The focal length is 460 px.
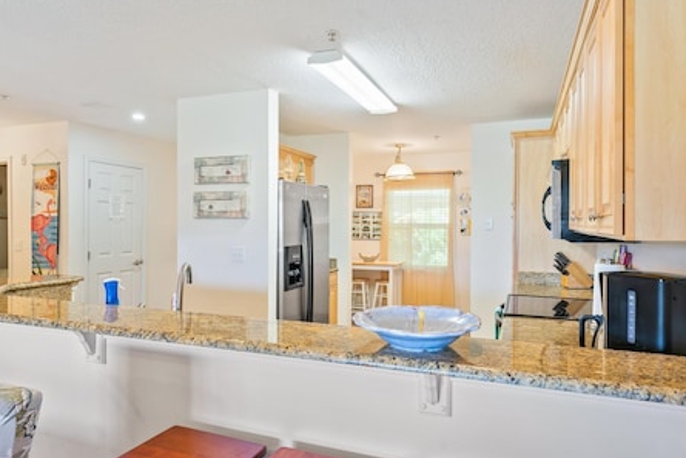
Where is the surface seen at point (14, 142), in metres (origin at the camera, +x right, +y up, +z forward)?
(-3.50, 0.92, 5.04)

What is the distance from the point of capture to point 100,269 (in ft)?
16.9

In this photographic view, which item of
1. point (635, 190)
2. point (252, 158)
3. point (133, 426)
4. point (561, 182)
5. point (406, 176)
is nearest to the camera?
point (635, 190)

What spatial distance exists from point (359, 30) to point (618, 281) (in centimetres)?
175

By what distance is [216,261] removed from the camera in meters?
3.80

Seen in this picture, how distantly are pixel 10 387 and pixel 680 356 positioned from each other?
1.68 m

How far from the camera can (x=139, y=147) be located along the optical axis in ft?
18.7

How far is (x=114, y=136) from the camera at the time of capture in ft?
17.5

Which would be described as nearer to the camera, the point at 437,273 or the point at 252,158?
the point at 252,158

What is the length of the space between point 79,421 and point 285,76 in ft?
7.73

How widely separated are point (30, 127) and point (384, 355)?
529cm

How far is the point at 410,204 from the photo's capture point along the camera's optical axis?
6793 millimetres

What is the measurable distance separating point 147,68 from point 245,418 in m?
2.50

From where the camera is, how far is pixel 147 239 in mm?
5821

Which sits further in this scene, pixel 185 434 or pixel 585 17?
pixel 585 17

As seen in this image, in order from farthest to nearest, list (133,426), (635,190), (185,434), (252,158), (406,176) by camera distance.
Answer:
1. (406,176)
2. (252,158)
3. (133,426)
4. (185,434)
5. (635,190)

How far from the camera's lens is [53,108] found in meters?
4.25

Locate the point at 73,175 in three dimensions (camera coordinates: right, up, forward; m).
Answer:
(-2.76, 0.56, 4.83)

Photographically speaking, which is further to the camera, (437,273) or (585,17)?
(437,273)

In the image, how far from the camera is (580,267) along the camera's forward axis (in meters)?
3.75

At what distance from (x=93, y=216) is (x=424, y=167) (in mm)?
4310

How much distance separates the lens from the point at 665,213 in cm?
114

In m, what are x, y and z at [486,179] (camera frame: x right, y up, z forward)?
(1.44, 0.49, 4.59)
